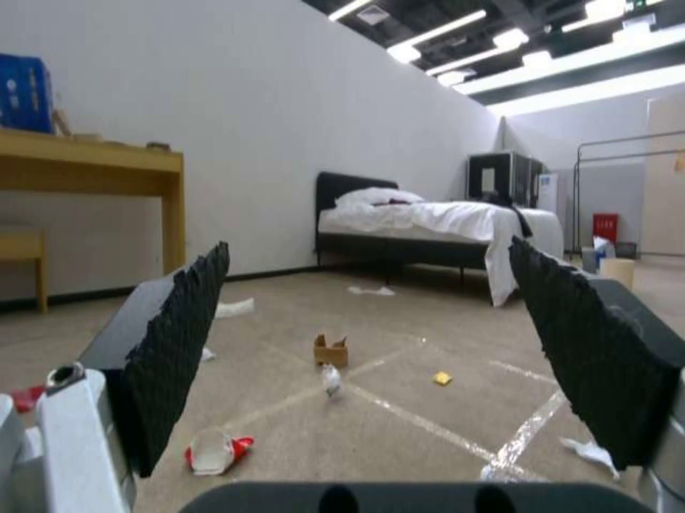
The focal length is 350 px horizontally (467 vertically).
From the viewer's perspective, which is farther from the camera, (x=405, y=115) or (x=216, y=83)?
(x=405, y=115)

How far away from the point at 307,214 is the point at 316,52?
4.267ft

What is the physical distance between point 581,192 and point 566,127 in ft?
3.030

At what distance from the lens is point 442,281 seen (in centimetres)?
330.1

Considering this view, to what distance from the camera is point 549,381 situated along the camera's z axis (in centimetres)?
129.3

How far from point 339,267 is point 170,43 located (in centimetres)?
225.4

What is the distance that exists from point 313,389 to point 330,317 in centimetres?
87.4

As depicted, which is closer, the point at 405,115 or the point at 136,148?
the point at 136,148

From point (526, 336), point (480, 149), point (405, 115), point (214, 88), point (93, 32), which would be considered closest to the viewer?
point (526, 336)

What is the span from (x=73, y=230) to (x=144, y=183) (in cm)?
50.2

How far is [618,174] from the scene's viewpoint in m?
5.384

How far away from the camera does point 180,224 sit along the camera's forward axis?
7.815ft

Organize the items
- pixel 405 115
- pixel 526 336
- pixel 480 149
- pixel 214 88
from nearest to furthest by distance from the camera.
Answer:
pixel 526 336 → pixel 214 88 → pixel 405 115 → pixel 480 149

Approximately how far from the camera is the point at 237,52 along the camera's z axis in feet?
10.126

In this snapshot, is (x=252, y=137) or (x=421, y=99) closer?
(x=252, y=137)

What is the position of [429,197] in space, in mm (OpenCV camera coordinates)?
(1290, -671, 5281)

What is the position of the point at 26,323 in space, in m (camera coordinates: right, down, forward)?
(-1.736, 0.276, 1.872)

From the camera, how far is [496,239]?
2371 millimetres

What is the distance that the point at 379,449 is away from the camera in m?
0.912

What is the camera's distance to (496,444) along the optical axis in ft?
3.065

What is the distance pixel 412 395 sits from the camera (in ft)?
3.903

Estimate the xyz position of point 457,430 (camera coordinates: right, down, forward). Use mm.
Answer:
(320, 374, 989)

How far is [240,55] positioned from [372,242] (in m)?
1.740
